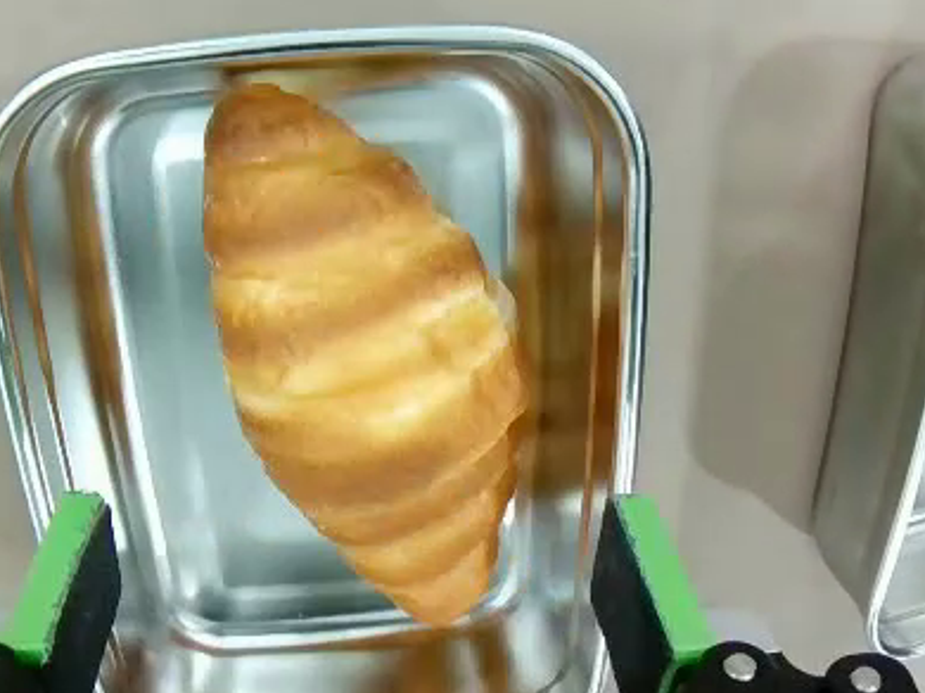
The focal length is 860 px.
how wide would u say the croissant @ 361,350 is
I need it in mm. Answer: 63 millimetres
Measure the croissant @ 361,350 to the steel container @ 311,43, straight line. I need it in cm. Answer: 6.2 centimetres
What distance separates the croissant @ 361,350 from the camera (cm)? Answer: 17.2 centimetres
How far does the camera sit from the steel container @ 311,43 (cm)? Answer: 14.7 centimetres
